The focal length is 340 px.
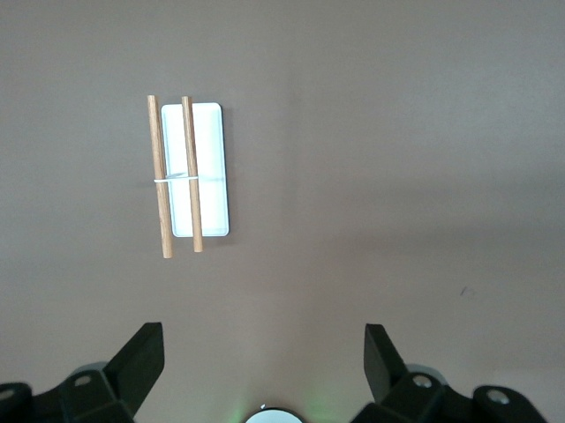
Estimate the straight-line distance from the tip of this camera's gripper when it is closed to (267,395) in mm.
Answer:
632

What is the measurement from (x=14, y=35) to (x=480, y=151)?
0.85 m

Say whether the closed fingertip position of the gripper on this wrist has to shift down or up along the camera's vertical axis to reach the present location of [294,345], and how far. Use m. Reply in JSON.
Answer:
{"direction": "down", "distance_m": 0.200}

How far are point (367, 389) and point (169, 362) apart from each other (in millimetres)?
412

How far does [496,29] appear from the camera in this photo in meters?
0.57

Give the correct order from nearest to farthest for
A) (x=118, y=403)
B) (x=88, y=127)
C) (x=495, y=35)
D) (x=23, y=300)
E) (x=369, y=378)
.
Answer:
(x=118, y=403)
(x=369, y=378)
(x=495, y=35)
(x=88, y=127)
(x=23, y=300)

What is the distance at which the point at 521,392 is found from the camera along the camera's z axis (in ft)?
2.27

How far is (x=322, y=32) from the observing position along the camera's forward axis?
22.77 inches

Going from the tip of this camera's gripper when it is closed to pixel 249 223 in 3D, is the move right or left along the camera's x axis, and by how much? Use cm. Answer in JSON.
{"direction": "left", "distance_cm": 5.7}

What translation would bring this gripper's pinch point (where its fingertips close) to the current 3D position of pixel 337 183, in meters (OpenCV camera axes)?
(0.106, -0.120, 0.461)

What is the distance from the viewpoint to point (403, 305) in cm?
66.5

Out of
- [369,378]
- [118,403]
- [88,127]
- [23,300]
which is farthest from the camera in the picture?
[23,300]

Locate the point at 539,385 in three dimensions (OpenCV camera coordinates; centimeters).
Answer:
(51.5, 34.5, 68.7)

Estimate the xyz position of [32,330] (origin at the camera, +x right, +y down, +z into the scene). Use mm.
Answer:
(-523, 240, 701)

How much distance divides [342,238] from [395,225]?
0.326ft

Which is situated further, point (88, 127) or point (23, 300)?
point (23, 300)

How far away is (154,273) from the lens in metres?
0.67

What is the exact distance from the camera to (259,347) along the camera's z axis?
692 millimetres

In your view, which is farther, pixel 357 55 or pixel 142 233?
pixel 142 233

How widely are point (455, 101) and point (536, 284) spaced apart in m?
0.38

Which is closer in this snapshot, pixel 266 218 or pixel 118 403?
pixel 118 403

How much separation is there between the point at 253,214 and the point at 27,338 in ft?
1.79

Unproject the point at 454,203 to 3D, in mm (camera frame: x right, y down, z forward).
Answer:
(310, -22, 625)

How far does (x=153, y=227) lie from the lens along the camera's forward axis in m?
0.65

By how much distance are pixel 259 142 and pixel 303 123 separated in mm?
84

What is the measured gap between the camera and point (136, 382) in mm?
126

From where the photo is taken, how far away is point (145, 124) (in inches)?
24.34
